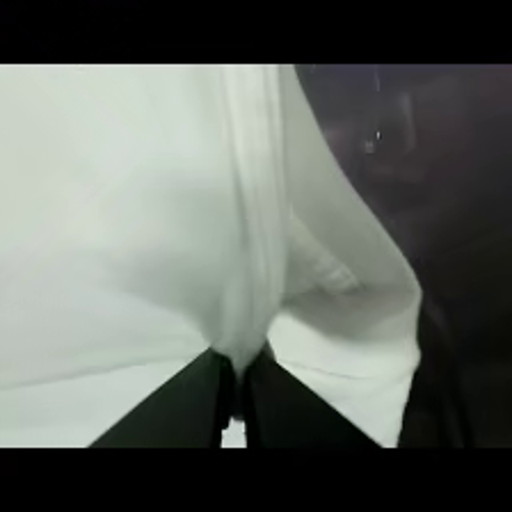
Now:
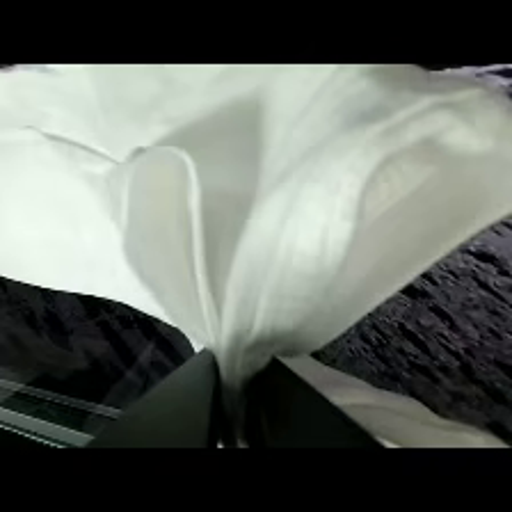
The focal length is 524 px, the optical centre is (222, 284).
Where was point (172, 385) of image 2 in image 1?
on the gripper
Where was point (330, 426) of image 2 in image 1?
on the gripper
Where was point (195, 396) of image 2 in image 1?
on the gripper
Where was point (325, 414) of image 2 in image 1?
on the gripper
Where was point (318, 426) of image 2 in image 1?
on the gripper
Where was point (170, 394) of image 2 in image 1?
on the gripper
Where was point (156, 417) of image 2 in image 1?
on the gripper
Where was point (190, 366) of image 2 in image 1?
on the gripper
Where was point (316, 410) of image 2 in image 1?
on the gripper
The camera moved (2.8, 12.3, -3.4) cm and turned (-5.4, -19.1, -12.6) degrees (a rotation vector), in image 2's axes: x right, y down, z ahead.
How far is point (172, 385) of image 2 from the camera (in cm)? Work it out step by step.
Match in image 1: it moves with the camera, so can't triangulate
Depth ≈ 15.6 cm
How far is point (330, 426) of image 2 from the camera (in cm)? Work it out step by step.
Match in image 1: it moves with the camera, so can't triangulate
Depth ≈ 12.7 cm
